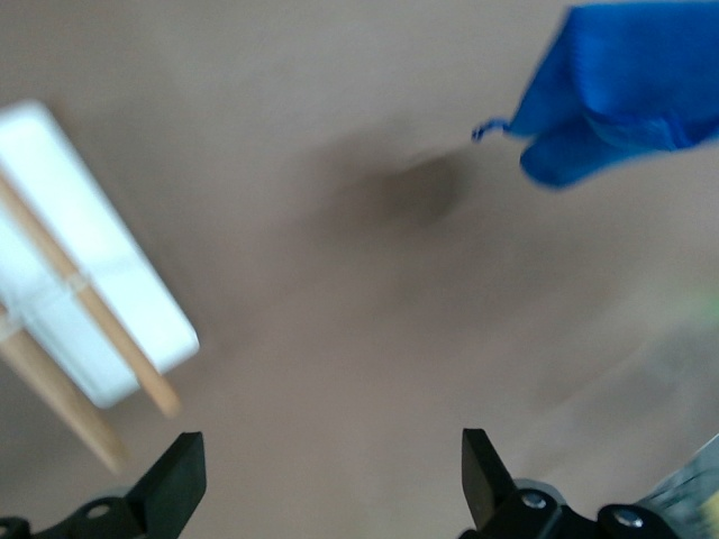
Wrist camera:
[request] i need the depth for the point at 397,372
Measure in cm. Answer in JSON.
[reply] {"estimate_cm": 53.6}
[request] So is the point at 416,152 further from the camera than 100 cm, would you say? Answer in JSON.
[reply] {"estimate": false}
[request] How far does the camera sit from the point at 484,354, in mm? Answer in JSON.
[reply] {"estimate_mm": 587}
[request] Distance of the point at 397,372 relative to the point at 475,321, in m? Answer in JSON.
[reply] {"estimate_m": 0.125}
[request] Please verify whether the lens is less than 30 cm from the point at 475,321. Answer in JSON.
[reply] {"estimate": false}
